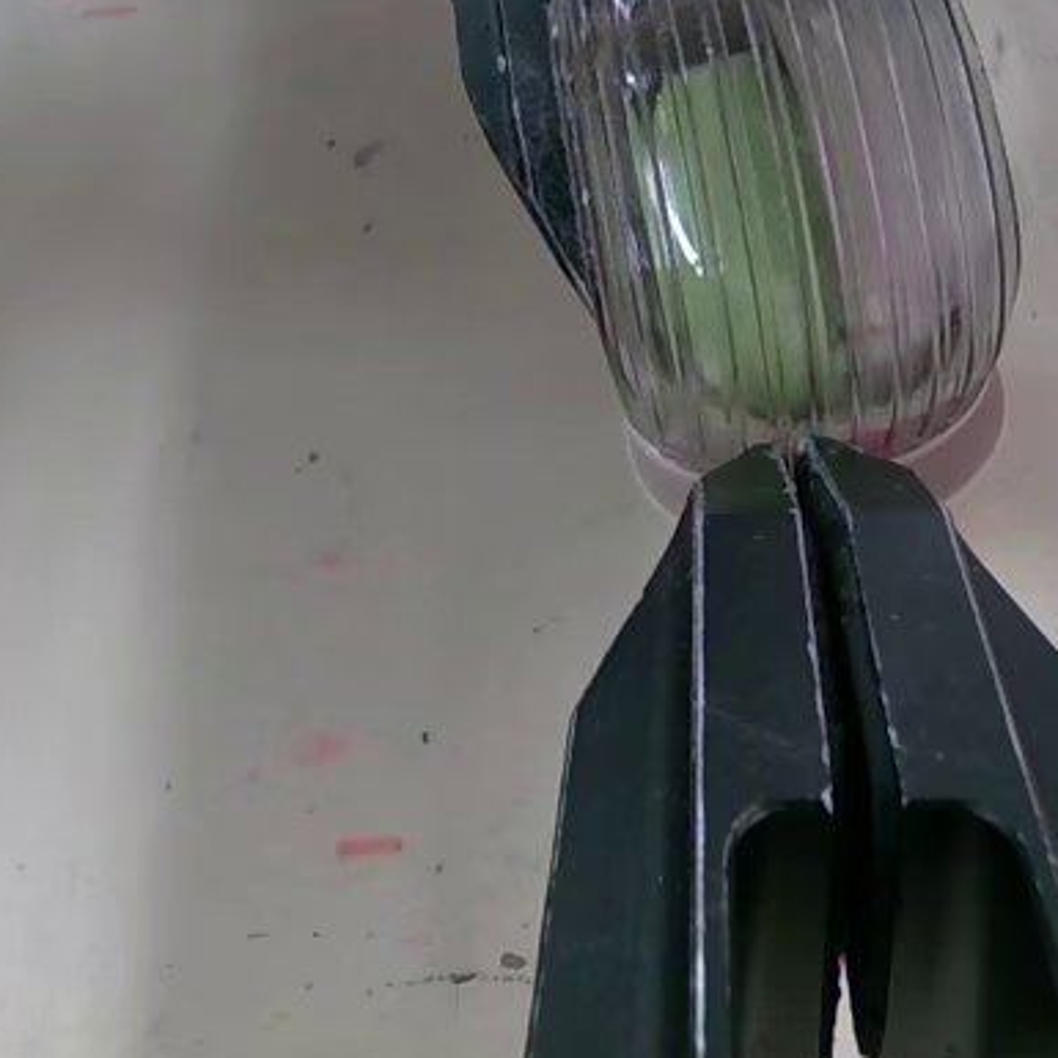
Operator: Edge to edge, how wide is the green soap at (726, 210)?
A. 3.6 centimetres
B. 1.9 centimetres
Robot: B
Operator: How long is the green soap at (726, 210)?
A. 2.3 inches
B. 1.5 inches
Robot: B
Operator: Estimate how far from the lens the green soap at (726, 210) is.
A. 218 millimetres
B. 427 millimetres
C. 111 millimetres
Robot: C
